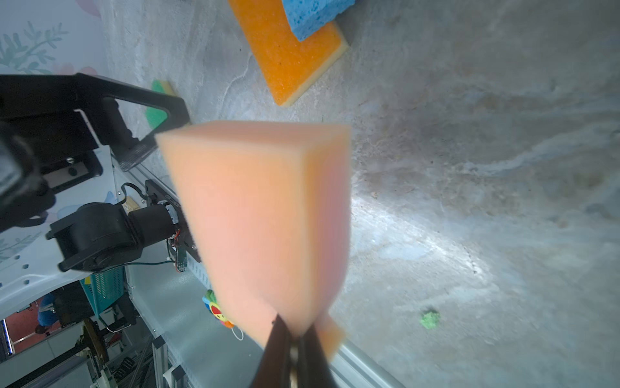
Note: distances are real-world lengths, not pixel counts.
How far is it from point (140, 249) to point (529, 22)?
1.533ft

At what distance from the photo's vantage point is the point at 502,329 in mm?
150

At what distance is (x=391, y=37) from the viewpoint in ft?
0.490

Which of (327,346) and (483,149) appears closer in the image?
(327,346)

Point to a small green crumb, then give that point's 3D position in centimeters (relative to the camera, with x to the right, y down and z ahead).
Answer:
(430,318), at (11.0, 9.3, 17.3)

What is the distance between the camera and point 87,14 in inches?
17.03

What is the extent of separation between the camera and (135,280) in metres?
0.694

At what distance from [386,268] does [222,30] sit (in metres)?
0.284

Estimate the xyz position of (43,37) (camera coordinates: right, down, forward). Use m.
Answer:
(-0.461, -0.274, 0.401)

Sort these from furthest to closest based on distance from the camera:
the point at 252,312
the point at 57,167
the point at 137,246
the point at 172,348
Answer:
the point at 172,348
the point at 137,246
the point at 57,167
the point at 252,312

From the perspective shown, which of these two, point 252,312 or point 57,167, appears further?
point 57,167

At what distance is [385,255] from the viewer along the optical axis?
18.8 centimetres

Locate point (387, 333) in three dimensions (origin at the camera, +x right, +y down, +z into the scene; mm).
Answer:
(89, 123, 205)

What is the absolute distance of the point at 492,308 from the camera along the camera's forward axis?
0.151 metres

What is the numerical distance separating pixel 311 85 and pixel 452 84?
4.02 inches

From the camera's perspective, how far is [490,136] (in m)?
0.132

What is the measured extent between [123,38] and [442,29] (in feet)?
1.593

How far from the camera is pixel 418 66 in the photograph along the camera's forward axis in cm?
14.4

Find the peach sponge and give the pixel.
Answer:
[261, 218]
